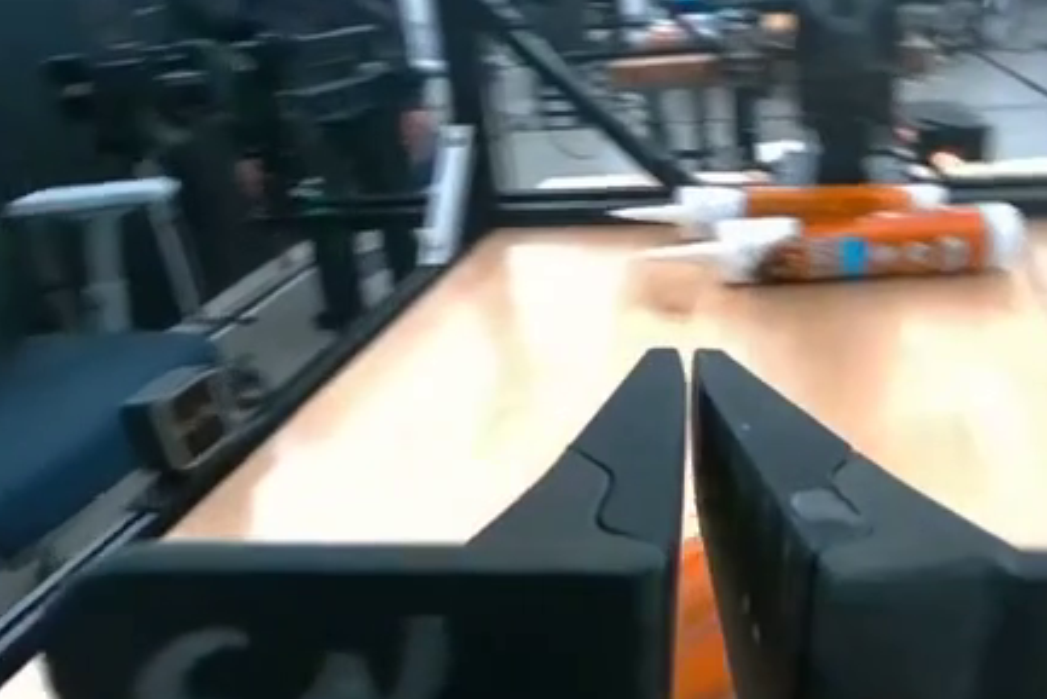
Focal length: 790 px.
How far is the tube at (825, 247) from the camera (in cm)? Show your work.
Physical size ≈ 28.4 cm
Endpoints: (651, 258), (1023, 235)
Size in the image = √((1023 − 651)² + (258 − 235)²) = 373 px
Distance = focal length × physical size ÷ size in the image = 790 × 28.4 ÷ 373 = 60.2 cm
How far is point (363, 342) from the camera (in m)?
0.59
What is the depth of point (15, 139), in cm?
213.4
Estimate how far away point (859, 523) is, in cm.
6.2
